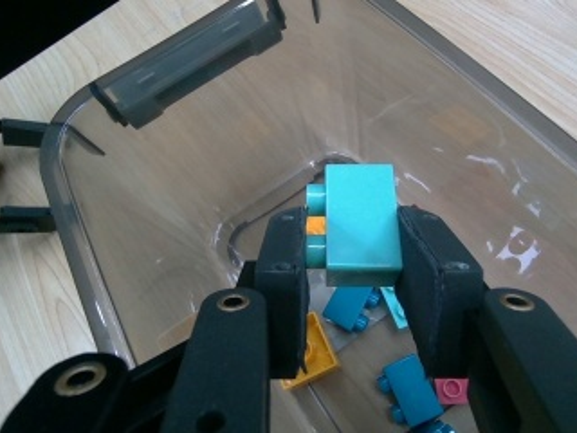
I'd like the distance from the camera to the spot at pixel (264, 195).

Its depth is about 289 mm.

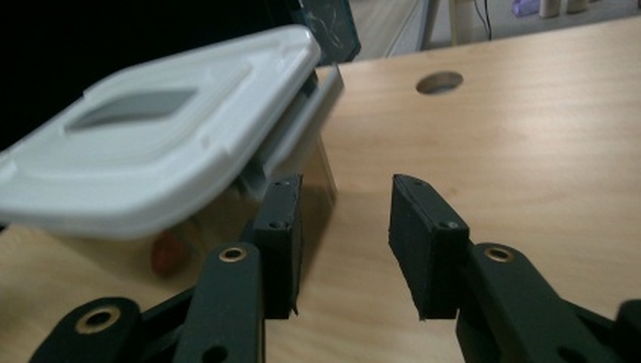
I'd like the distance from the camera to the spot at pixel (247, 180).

Its depth is about 151 mm.

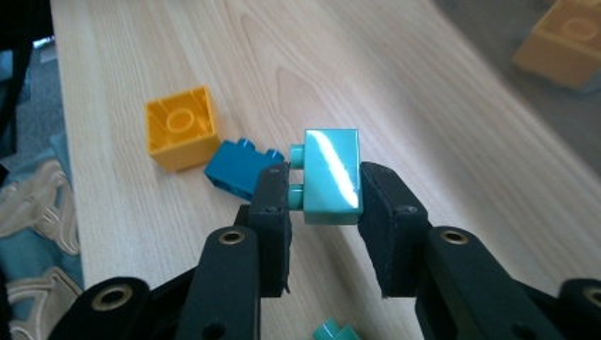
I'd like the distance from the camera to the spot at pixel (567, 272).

Its depth is about 118 mm.

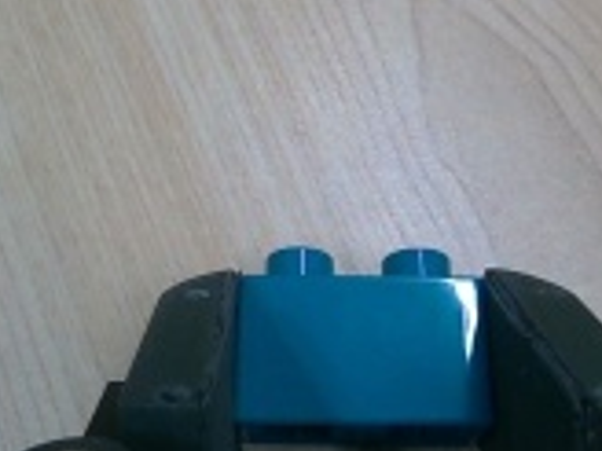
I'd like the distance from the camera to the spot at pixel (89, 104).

Its depth is about 132 mm.

